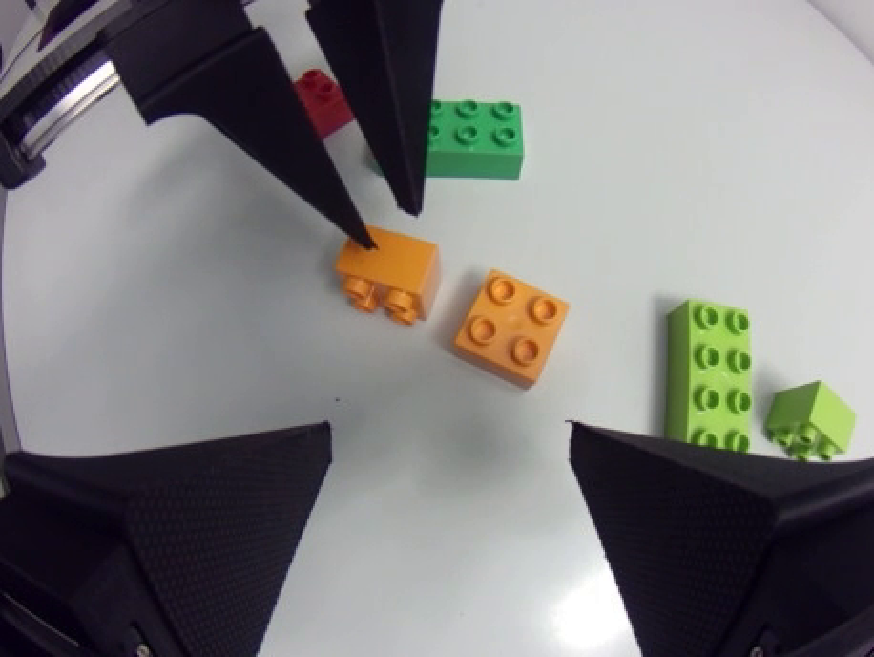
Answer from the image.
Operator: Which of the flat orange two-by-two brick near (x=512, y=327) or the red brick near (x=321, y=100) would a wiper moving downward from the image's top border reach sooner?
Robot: the red brick
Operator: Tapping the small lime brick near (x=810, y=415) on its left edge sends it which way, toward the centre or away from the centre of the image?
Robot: away from the centre
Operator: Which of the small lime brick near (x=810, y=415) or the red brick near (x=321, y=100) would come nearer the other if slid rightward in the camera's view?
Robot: the red brick
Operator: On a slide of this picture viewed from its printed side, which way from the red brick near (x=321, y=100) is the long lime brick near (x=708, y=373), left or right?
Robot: right
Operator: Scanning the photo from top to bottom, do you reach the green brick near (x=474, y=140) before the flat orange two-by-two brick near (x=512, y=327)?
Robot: yes
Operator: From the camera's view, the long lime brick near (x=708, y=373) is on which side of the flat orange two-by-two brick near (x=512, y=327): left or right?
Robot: right
